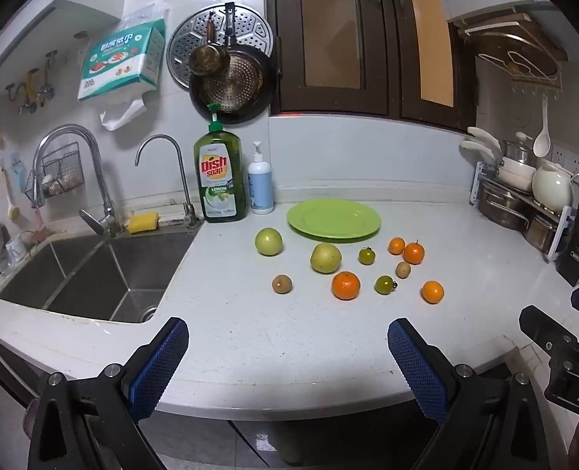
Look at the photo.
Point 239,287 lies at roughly 36.9 cm from the camera.
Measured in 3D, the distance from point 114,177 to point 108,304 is 40.6 cm.
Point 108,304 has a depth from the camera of 55.1 cm.
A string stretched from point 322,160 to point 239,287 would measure 45.0 cm.
